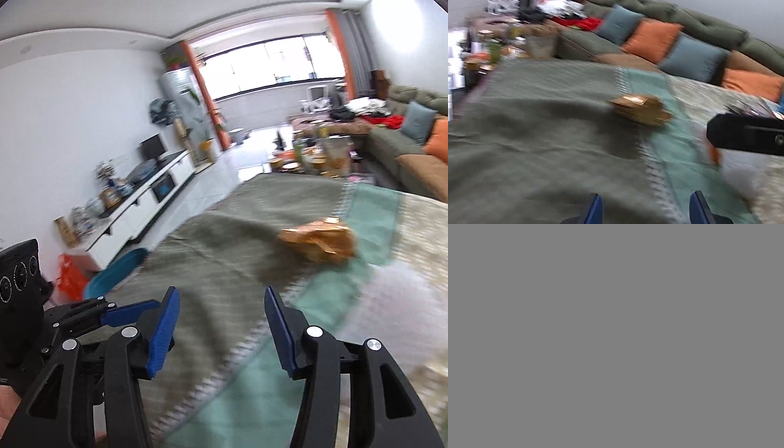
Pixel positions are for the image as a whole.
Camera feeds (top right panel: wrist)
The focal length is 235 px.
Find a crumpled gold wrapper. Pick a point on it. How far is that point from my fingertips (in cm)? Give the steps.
Where the fingertips would meet: pixel (648, 199), depth ~ 13.1 cm
Crumpled gold wrapper: pixel (639, 110), depth ~ 26.7 cm
Forward = object depth - fingertip depth = 26.7 - 13.1 = 13.6 cm
Right of the fingertips ~ -1.0 cm
Down from the fingertips ~ -6.6 cm
Distance = sqrt(forward**2 + right**2 + down**2) = sqrt(13.6**2 + (-1.0)**2 + (-6.6)**2) = 15.1 cm
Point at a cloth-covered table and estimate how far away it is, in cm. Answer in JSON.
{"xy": [525, 152], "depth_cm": 18.8}
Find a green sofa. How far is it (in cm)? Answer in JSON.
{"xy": [704, 38], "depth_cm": 169.4}
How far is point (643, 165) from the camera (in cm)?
22.7
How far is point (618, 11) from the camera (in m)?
2.065
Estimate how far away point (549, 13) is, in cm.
232.0
